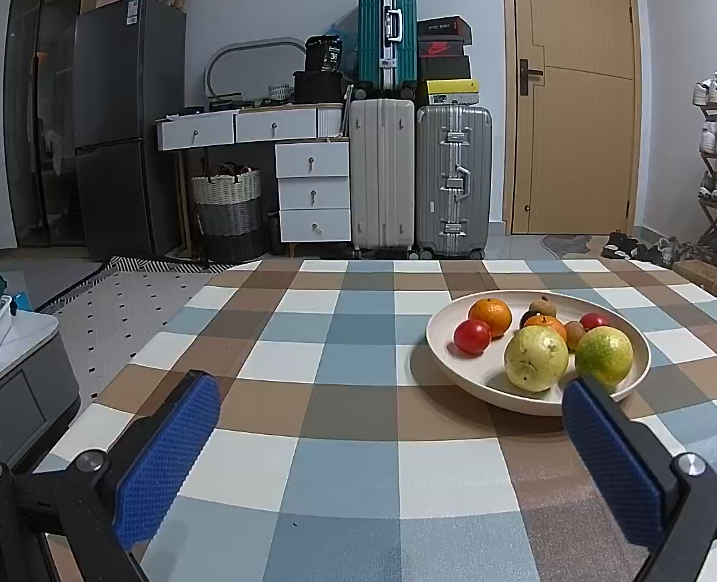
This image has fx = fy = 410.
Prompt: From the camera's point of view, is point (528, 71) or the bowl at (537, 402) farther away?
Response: Seen from the camera, of the bowl at (537, 402) and point (528, 71) the further one is point (528, 71).

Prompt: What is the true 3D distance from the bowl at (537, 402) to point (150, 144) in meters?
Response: The bowl at (537, 402) and point (150, 144) sit about 2.40 metres from each other.

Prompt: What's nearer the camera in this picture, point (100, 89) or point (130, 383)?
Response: In the comparison between point (100, 89) and point (130, 383), the closer to the camera is point (130, 383).

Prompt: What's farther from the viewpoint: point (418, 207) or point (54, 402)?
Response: Comparing point (418, 207) with point (54, 402), the object at greater depth is point (418, 207).

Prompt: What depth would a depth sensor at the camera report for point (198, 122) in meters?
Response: Point (198, 122) has a depth from the camera of 1.94 metres.

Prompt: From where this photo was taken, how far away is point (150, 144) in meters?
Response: The distance between the lens and point (150, 144) is 2.04 metres.

